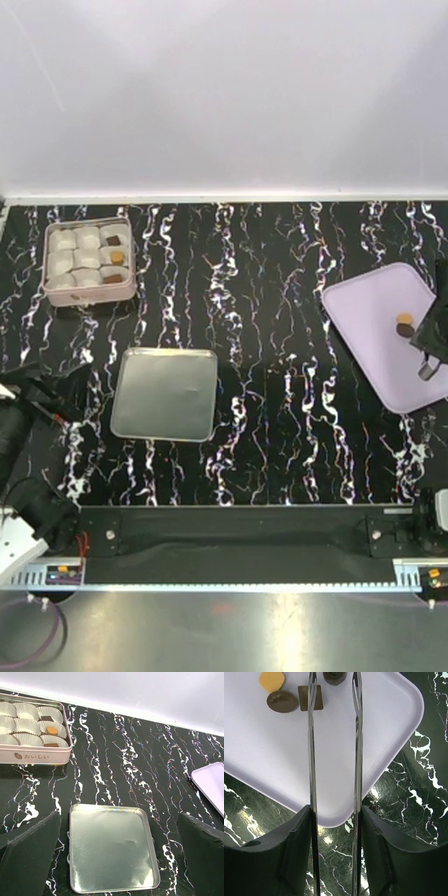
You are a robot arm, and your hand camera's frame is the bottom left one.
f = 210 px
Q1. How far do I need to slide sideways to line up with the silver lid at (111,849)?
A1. To be in line with the silver lid at (111,849), the fingertips should slide 21 mm to the left.

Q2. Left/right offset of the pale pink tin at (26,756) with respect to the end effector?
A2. Compared with the fingertips, the pale pink tin at (26,756) sits off to the side by 215 mm to the left.

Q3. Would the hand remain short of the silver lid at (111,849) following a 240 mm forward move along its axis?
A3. No.

